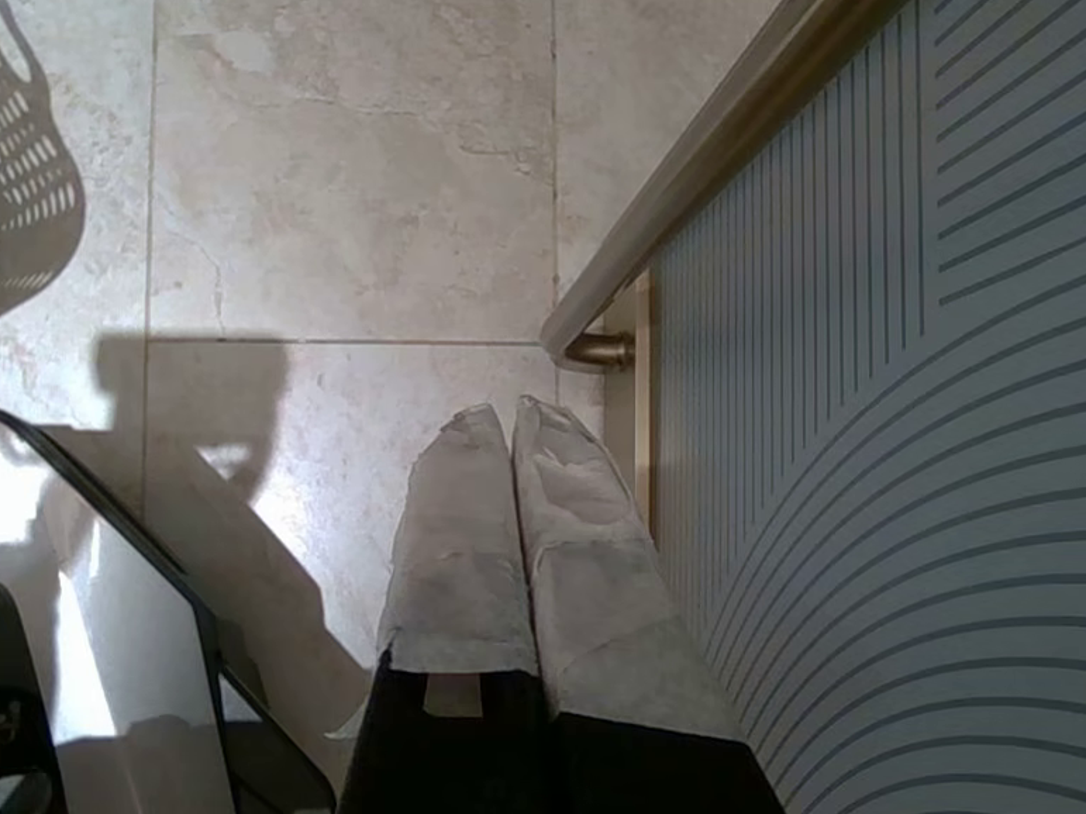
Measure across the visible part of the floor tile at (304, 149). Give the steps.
Actual size ≈ 32.2 cm
Edge pixels: (155, 149), (551, 149)
Size in the image = 551 − 155 = 396 px
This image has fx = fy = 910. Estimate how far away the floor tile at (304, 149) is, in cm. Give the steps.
Distance = focal length × actual size / size in the image = 910 × 32.2 / 396 = 74.0 cm
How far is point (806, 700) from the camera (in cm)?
39.0
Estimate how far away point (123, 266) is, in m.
0.725
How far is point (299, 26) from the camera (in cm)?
74.1
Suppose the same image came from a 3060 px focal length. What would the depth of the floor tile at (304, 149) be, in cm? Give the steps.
Distance = focal length × actual size / size in the image = 3060 × 32.2 / 396 = 248.8 cm
